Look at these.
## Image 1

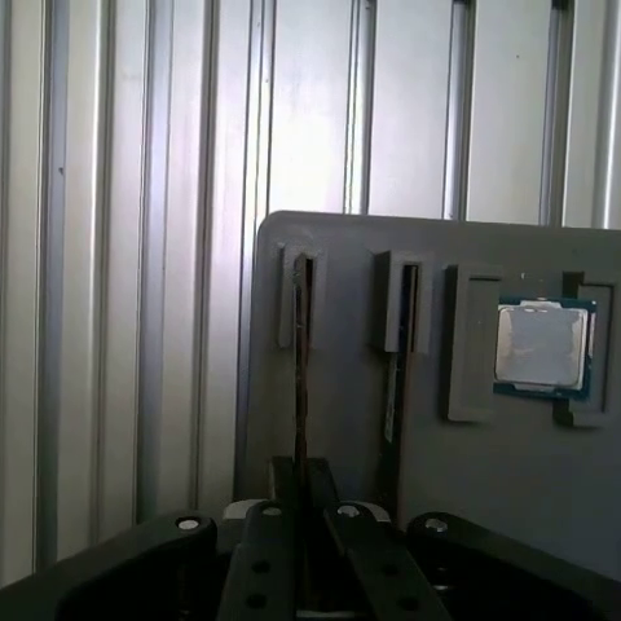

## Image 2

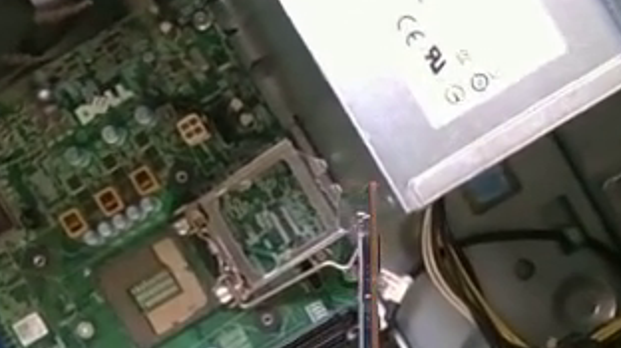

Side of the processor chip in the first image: right.
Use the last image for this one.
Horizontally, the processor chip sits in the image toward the left.
